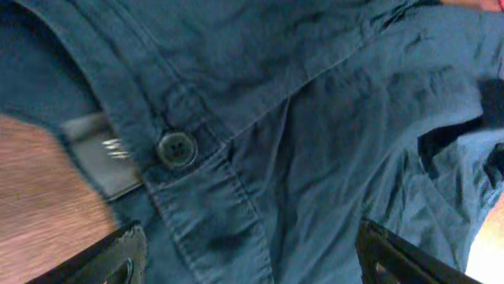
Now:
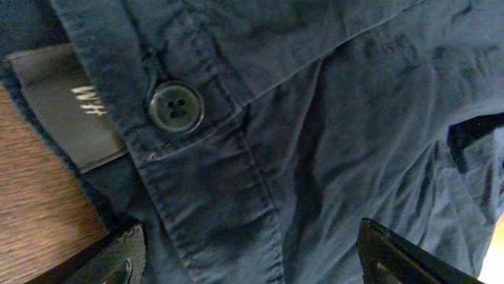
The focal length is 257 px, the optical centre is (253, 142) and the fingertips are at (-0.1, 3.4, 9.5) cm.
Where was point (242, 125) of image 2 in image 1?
[229, 156]
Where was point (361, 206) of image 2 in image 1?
[331, 213]
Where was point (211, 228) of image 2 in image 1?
[209, 237]
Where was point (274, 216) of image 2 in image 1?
[259, 226]
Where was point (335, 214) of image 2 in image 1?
[310, 221]
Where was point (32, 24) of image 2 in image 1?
[78, 104]
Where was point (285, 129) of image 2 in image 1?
[262, 157]
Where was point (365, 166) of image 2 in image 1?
[331, 180]
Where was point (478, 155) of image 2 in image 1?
[447, 161]
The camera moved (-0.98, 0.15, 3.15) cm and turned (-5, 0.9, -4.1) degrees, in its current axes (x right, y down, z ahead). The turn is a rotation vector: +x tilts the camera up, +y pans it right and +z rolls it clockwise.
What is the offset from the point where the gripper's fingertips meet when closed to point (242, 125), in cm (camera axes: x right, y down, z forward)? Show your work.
In image 1: (229, 156)
Lens distortion: small, but the parallax is too slight for a reliable depth
Depth by eye ~ 11.3 cm
Right of the camera = (x - centre x) * depth / focal length = (242 - 253) * 11.3 / 257 = -0.5 cm
Down from the camera = (y - centre y) * depth / focal length = (125 - 142) * 11.3 / 257 = -0.7 cm
Offset = (right, down, depth) - fingertips = (-0.5, -0.7, 11.3) - (-0.1, 3.4, 9.5) = (-0.4, -4.1, 1.8) cm
Would closing now pinch that exact spot? no
